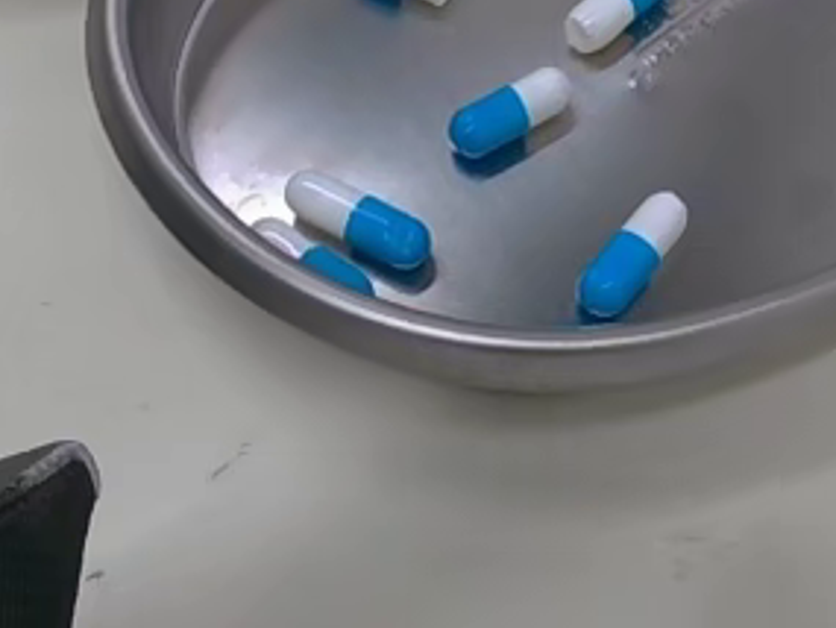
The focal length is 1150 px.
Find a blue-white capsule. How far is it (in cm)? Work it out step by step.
Pixel: (500, 118)
Opposite edges: (451, 142), (567, 84)
Size in the image = sqrt((567 - 451)^2 + (142 - 84)^2) = 130 px
Actual size: about 1.9 cm
Depth = focal length * actual size / size in the image = 1150 * 1.9 / 130 = 16.8 cm
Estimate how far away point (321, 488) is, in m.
0.150
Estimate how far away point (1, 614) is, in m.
0.080
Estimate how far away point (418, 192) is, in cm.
16.5
